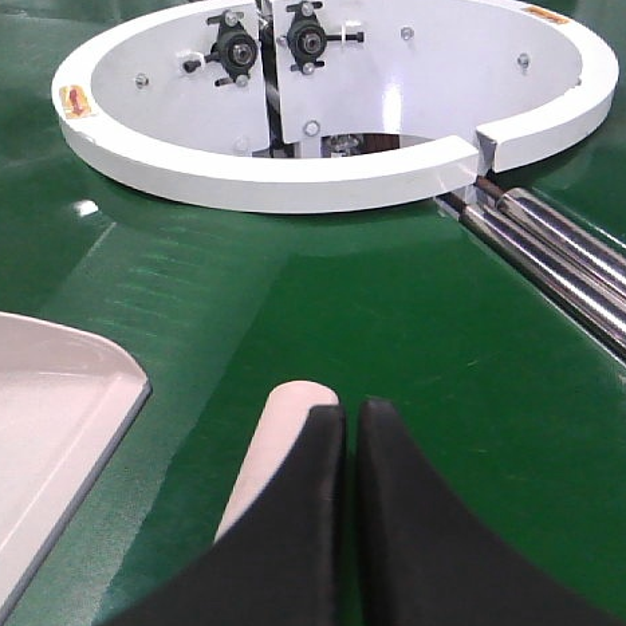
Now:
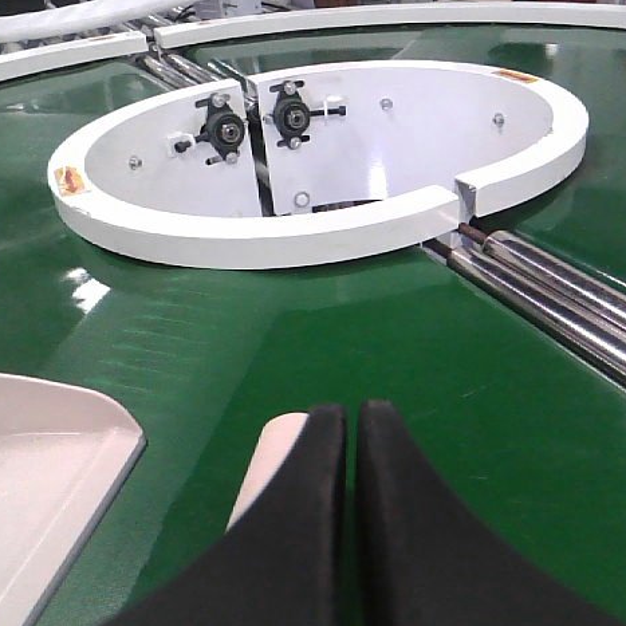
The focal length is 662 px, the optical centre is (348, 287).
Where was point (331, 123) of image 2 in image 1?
[348, 50]
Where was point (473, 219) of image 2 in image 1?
[490, 172]
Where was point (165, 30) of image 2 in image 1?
out of view
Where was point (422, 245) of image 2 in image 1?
[436, 198]
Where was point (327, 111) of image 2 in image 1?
[345, 37]
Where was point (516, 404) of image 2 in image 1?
[521, 376]
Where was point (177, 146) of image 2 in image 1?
[186, 65]
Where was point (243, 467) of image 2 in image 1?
[248, 426]
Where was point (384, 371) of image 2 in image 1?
[390, 332]
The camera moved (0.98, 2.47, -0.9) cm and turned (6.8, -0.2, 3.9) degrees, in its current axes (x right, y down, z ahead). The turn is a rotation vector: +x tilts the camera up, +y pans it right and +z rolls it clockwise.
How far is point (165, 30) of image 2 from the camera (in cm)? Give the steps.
Match in image 1: out of view, so can't triangulate
Depth: about 146.7 cm
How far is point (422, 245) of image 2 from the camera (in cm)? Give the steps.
Match in image 1: (436, 198)
Lens distortion: small
Without the rotation = (436, 198) rotated by (-6.8, 0.2, -3.9) degrees = (434, 271)
Parallax in y = 271 - 245 = 26 px
Pixels from centre = 271 - 287 = -16 px
Depth = (focal length * move down - pixels from centre * move ahead) / parallax = (662 * 2.47 - (-16) * (-0.9)) / 26 = (1635.14 - 14.4) / 26 = 1620.74 / 26 = 62.3 cm
